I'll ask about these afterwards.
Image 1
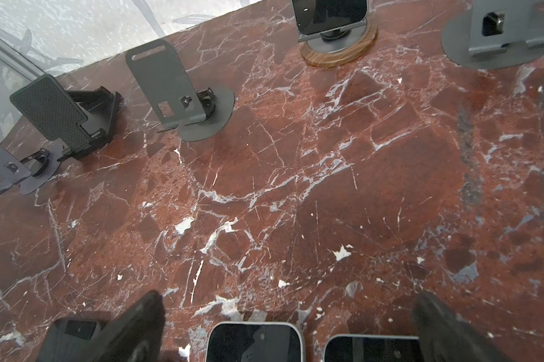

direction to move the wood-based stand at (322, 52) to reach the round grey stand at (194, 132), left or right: left
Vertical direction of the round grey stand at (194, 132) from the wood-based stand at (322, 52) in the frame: down
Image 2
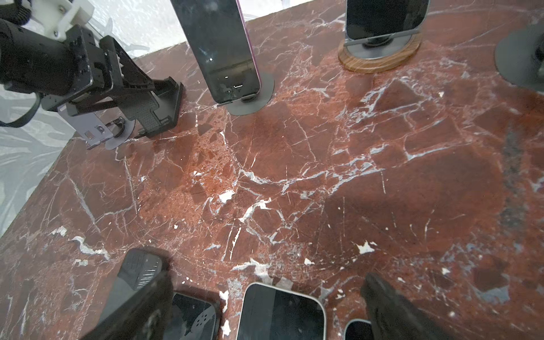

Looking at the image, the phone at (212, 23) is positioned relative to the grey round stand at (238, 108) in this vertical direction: up.
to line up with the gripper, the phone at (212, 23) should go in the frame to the right.
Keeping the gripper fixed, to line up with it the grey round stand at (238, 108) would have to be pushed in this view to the right.
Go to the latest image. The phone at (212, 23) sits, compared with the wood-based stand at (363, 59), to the left in the photo.
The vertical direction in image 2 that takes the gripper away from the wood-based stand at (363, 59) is down.
